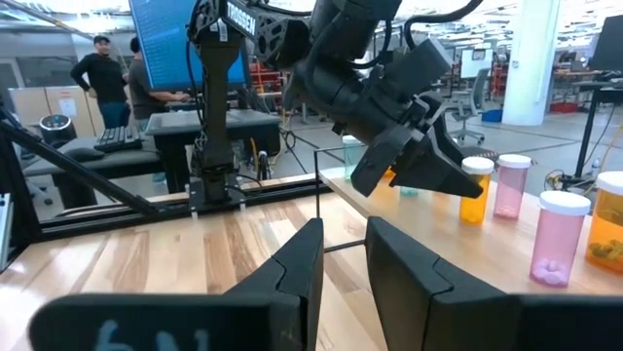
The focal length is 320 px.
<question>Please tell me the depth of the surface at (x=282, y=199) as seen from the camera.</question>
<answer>About 0.785 m from the camera.</answer>
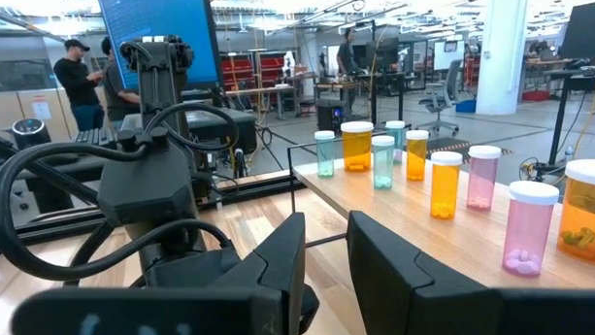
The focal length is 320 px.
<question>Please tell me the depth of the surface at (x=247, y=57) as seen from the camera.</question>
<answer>About 4.835 m from the camera.</answer>
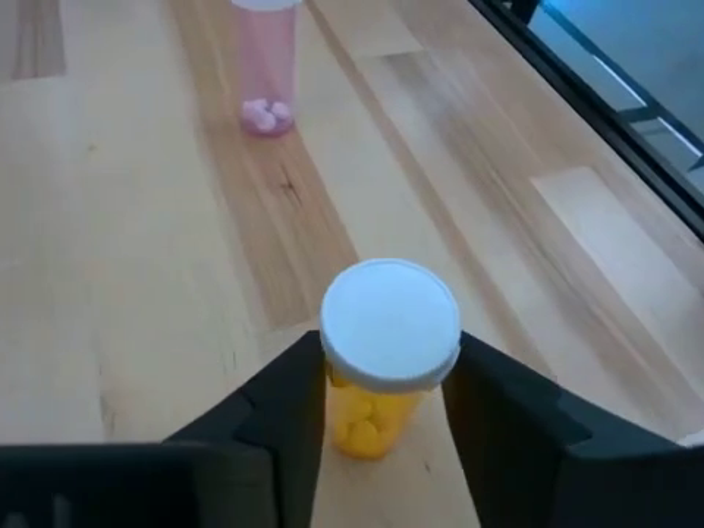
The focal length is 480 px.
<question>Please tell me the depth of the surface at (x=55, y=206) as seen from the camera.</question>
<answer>About 0.169 m from the camera.</answer>
